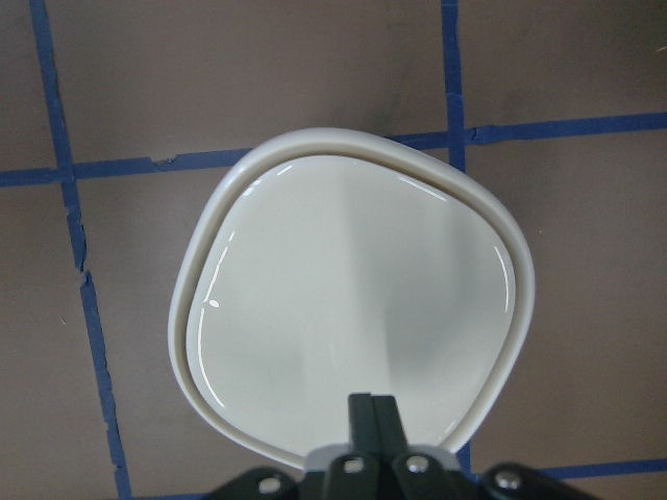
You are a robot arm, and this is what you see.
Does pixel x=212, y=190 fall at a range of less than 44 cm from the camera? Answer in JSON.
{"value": true}
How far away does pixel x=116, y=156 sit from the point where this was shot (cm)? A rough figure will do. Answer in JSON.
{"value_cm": 30}
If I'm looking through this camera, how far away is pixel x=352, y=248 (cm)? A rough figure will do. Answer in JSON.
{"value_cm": 17}
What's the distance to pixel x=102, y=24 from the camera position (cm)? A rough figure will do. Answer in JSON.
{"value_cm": 28}
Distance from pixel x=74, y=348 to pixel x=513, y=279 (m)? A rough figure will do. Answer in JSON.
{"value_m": 0.29}
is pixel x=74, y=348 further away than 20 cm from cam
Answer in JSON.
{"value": true}
